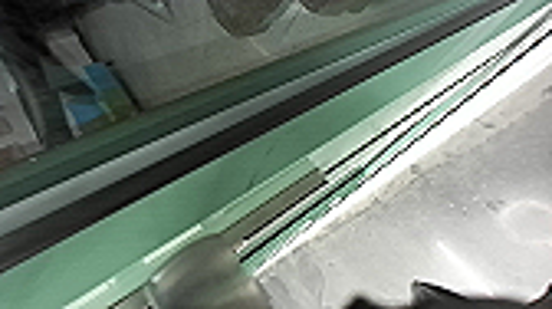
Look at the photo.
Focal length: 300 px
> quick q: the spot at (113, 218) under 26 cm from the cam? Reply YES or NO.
YES
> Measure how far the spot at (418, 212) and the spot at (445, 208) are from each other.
roughly 8.7 cm
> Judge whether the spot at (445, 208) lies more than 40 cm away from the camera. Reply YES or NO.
YES
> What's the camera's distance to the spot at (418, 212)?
Around 108.0 cm.
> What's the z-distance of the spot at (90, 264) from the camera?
It's 17.9 cm away.
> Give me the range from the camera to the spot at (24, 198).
About 13.7 cm.
